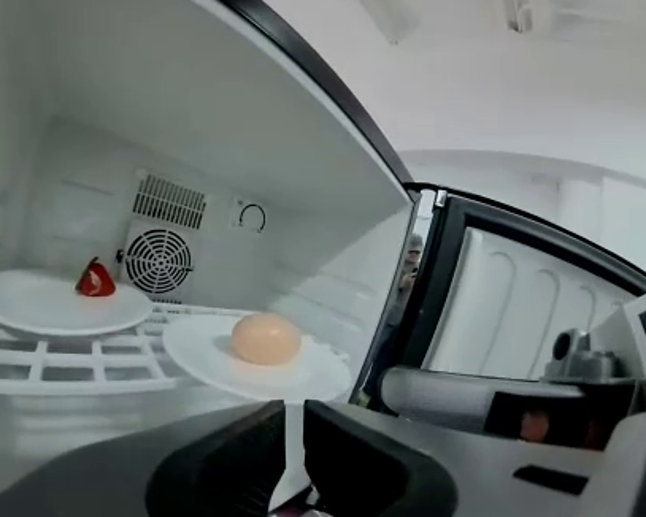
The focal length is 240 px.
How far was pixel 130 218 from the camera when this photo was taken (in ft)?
0.73

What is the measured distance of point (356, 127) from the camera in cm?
16.9

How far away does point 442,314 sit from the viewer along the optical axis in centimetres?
23.4

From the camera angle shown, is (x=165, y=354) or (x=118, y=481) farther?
(x=165, y=354)

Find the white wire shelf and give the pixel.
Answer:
[26, 360]

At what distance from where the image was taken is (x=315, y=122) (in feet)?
0.53

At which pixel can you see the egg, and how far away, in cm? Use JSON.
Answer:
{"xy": [264, 341], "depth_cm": 15.7}

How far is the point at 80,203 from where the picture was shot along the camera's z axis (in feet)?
0.58

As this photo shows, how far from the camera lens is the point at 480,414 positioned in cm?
8.6

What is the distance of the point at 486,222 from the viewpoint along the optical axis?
235 millimetres

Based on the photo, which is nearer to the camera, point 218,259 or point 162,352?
point 162,352

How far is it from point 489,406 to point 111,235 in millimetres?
346

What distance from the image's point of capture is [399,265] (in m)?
0.27

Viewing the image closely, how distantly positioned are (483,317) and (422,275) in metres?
0.08

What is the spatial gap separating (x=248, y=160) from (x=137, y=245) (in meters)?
0.16

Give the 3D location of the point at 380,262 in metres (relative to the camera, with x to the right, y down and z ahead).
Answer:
(0.067, 0.004, 0.278)

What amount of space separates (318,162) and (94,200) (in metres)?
0.24

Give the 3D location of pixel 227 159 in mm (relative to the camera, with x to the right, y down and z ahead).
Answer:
(-101, -110, 242)

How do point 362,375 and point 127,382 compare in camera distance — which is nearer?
point 127,382
